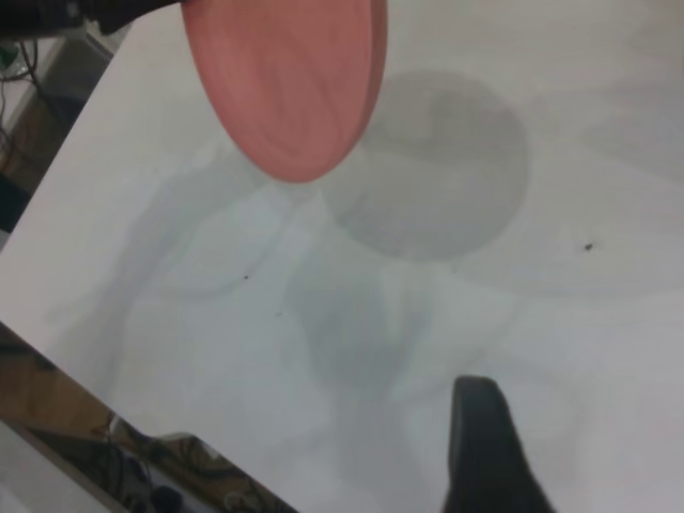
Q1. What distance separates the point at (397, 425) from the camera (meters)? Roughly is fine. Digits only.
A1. 0.45

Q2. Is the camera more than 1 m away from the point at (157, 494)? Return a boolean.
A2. True

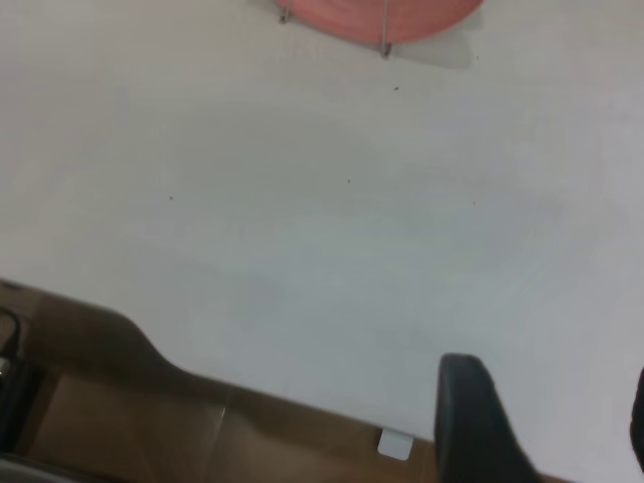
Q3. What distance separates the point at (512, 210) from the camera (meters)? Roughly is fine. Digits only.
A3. 0.44

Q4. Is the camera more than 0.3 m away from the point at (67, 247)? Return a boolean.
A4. True

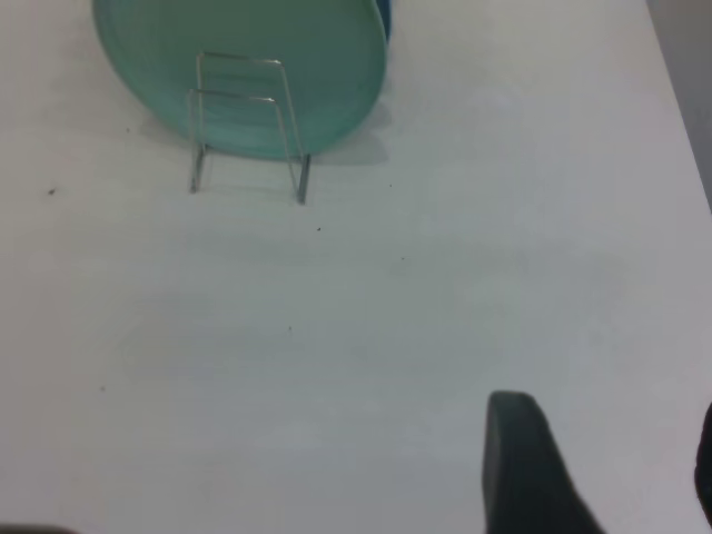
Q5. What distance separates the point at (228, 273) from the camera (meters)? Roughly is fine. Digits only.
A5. 0.49

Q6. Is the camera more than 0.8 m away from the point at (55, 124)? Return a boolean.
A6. False

